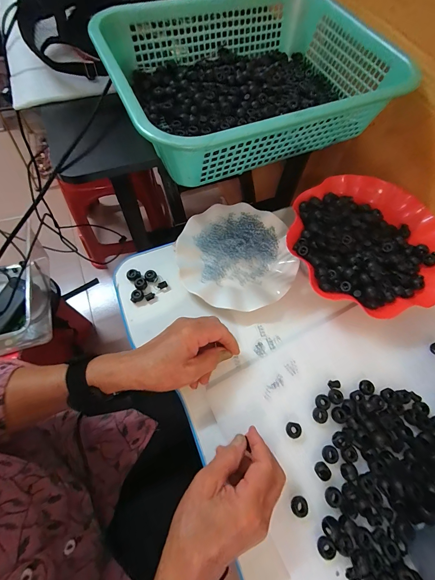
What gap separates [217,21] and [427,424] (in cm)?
64.5

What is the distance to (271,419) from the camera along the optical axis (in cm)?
35.0

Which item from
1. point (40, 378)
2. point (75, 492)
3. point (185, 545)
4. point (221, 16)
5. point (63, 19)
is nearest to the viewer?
point (185, 545)

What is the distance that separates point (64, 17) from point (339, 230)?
24.79 inches

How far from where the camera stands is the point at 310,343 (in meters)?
0.390

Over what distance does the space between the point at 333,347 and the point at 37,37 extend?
617 millimetres

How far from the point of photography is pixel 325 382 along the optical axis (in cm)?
36.7

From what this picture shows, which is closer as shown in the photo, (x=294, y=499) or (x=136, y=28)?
(x=294, y=499)

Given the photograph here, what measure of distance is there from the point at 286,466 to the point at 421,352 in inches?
9.41

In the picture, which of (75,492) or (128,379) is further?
(75,492)

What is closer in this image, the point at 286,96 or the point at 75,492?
the point at 75,492

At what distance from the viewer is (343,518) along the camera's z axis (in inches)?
12.28

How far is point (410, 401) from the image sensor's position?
362 mm

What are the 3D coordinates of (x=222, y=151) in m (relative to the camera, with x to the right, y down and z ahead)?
(0.006, -0.162, 0.312)

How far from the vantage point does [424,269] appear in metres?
0.403

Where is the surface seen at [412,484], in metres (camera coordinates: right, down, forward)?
(0.210, 0.208, 0.317)

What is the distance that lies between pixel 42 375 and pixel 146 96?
16.56 inches

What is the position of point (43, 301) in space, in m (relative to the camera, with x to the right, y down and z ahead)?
(-0.442, 0.025, 0.715)

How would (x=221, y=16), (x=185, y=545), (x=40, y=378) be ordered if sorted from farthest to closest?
(x=221, y=16) → (x=40, y=378) → (x=185, y=545)

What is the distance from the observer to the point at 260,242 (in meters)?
0.437

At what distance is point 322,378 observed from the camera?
370 millimetres

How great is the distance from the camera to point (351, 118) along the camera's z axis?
0.362 metres

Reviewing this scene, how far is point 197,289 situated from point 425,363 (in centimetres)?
32.5
